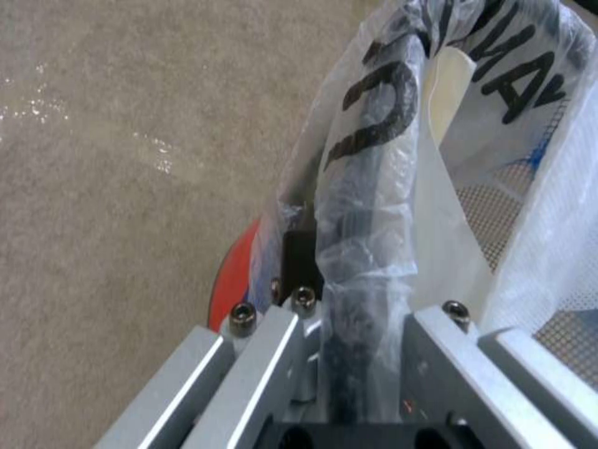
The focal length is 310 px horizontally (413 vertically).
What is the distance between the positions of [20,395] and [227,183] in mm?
325

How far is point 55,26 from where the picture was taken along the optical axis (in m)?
0.531

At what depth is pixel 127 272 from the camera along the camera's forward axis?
419mm

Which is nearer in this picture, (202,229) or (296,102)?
(202,229)

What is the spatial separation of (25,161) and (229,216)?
0.290 m

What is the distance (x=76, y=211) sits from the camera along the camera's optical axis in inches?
16.88

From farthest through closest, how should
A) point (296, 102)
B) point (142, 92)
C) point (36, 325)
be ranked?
1. point (296, 102)
2. point (142, 92)
3. point (36, 325)

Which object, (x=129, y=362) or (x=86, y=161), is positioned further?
(x=86, y=161)

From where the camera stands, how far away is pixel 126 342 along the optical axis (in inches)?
15.29

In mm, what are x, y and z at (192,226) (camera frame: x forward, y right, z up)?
(471, -162, -4)

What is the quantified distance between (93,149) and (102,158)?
0.059 feet

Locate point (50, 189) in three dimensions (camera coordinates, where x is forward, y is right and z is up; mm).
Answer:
(429, -348, 35)

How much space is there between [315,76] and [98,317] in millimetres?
537

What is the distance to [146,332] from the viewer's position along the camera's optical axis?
0.399 m

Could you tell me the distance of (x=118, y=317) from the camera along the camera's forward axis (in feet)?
1.299

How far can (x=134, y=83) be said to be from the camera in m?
0.535

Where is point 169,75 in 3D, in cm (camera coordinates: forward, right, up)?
(56.5, -23.7, 20.5)

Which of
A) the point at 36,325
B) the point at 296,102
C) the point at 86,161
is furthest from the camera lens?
the point at 296,102

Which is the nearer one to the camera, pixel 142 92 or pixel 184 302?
pixel 184 302

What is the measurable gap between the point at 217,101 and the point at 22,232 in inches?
13.00

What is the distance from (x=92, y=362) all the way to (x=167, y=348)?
0.085 meters

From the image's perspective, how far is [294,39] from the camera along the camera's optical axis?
71.1 centimetres

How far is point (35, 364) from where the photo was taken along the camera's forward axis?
354mm
